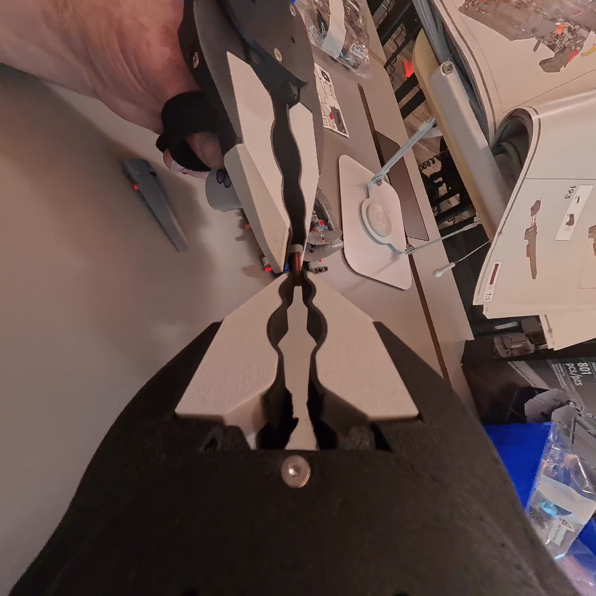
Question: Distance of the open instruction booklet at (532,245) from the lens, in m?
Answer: about 0.266 metres

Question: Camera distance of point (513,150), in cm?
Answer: about 25.2 centimetres

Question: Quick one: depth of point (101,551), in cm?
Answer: about 4.0 centimetres

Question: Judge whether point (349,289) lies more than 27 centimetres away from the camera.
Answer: yep

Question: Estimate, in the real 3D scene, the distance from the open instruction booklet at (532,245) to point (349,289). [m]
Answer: about 0.201 metres

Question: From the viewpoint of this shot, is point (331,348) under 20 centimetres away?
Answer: yep

